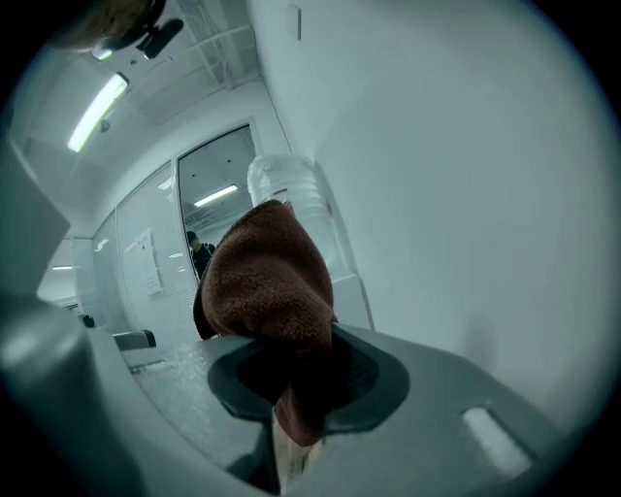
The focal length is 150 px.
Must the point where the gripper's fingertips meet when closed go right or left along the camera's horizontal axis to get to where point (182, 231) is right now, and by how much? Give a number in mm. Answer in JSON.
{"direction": "left", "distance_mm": 1175}

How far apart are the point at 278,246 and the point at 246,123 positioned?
5.673ft

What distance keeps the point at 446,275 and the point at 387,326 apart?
262 millimetres

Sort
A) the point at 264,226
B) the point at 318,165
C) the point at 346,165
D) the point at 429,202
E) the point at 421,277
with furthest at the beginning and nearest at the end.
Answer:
the point at 318,165 → the point at 346,165 → the point at 421,277 → the point at 429,202 → the point at 264,226

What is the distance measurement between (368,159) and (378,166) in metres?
0.027

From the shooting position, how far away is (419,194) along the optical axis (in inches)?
5.17

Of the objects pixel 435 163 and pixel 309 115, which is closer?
pixel 435 163

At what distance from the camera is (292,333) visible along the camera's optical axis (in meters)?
0.069

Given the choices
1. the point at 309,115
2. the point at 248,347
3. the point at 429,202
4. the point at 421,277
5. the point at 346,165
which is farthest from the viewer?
the point at 309,115

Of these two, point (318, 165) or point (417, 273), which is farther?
point (318, 165)

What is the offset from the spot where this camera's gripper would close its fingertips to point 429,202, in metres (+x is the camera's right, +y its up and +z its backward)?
(0.126, 0.101, -0.016)

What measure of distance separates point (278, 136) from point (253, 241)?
1.329 metres

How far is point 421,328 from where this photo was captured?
7.29 inches

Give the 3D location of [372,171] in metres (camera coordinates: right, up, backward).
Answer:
(0.091, 0.119, -0.200)

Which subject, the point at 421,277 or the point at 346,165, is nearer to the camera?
the point at 421,277

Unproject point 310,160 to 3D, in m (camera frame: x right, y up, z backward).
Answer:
(-0.008, 0.326, -0.493)

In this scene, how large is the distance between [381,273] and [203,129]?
1995 mm

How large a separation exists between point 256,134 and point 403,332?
5.383 ft

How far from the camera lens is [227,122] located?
1079 millimetres

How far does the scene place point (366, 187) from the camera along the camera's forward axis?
23.6cm

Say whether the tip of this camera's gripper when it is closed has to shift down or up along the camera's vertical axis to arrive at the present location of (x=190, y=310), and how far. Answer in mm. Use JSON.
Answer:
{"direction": "down", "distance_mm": 521}

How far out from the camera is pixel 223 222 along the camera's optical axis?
12.910 ft

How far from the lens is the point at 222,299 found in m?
0.073

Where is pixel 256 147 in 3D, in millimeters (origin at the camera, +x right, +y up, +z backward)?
(-493, 905, -1102)

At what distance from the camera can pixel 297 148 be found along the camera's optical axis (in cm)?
70.0

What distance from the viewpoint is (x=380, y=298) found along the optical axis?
322 mm

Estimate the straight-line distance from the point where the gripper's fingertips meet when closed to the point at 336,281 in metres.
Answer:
0.321
